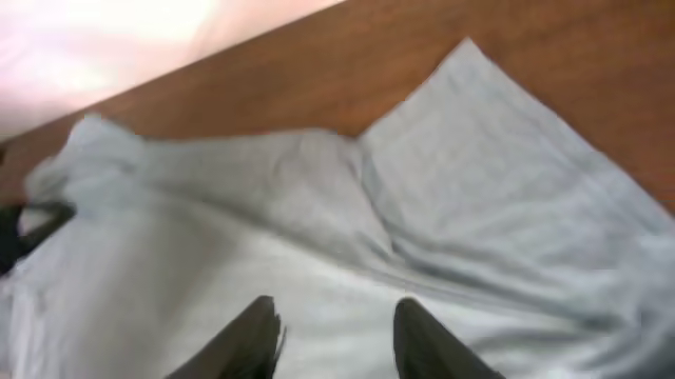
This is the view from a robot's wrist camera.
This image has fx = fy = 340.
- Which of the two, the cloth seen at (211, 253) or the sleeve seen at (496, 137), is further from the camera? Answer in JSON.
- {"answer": "cloth"}
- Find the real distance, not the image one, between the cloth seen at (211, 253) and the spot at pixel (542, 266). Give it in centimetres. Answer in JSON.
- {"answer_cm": 27.2}
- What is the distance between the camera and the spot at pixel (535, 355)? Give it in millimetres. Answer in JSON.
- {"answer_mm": 215}
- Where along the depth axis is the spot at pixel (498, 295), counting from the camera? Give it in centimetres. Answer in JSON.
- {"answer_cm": 22.9}
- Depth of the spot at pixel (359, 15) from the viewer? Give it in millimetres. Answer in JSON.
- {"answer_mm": 320}
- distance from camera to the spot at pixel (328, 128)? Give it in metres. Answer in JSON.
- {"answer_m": 0.306}
